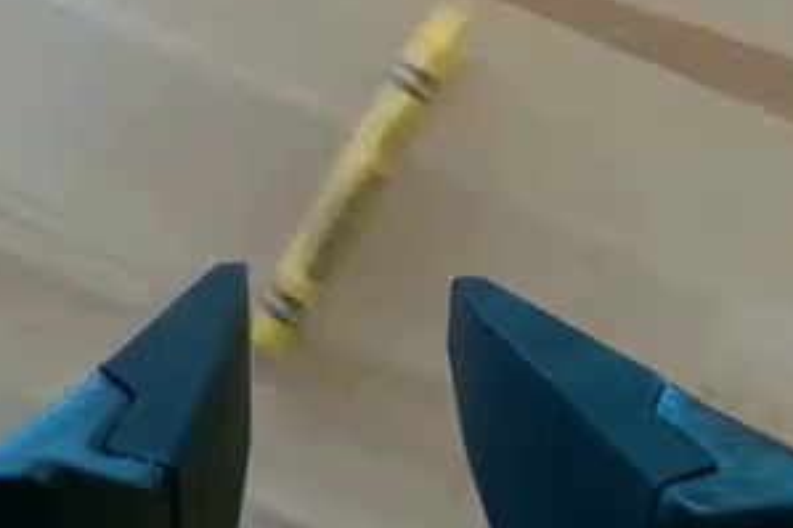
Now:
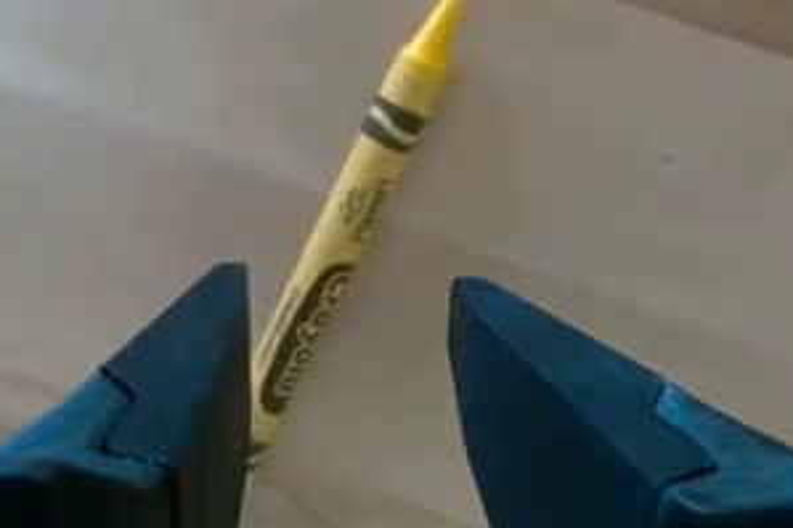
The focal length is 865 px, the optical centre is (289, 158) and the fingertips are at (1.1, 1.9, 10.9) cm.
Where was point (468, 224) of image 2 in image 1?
[463, 160]
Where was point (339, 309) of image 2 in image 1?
[371, 210]
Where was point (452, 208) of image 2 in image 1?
[454, 150]
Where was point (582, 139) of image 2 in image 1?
[543, 110]
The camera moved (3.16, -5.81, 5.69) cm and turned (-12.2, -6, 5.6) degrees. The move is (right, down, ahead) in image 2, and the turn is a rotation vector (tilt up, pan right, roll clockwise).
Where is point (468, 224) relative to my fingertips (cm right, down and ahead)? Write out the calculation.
In image 1: (463, 160)
Lens distortion: small
Corrected for the turn = (463, 160) rotated by (12.2, 6, -5.6) degrees = (556, -52)
Shift in y = -52 - 224 = -276 px
Pixels from centre = -52 - 158 = -210 px
Depth = (focal length · move down - pixels from centre · move ahead) / shift = (865 · (-5.81) - (-210) · 5.69) / (-276) = (-5025.65 - (-1194.9)) / (-276) = -3830.75 / (-276) = 13.9 cm
Right of the camera = (x - centre x) · depth / focal length = (468 - 289) · 13.9 / 865 = 2.9 cm
Down from the camera = (y - centre y) · depth / focal length = (224 - 158) · 13.9 / 865 = 1.1 cm
Offset = (right, down, depth) - fingertips = (2.9, 1.1, 13.9) - (1.1, 1.9, 10.9) = (1.8, -0.8, 3.0) cm
Would the fingertips close on that exact spot? no
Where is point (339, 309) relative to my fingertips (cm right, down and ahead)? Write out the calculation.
In image 1: (371, 210)
Lens distortion: small
Corrected for the turn = (371, 210) rotated by (12.2, 6, -5.6) degrees = (461, 11)
Shift in y = 11 - 309 = -298 px
Pixels from centre = 11 - 158 = -147 px
Depth = (focal length · move down - pixels from centre · move ahead) / shift = (865 · (-5.81) - (-147) · 5.69) / (-298) = (-5025.65 - (-836.43)) / (-298) = -4189.22 / (-298) = 14.1 cm
Right of the camera = (x - centre x) · depth / focal length = (339 - 289) · 14.1 / 865 = 0.8 cm
Down from the camera = (y - centre y) · depth / focal length = (309 - 158) · 14.1 / 865 = 2.5 cm
Offset = (right, down, depth) - fingertips = (0.8, 2.5, 14.1) - (1.1, 1.9, 10.9) = (-0.3, 0.6, 3.2) cm
Would the fingertips close on that exact spot? no
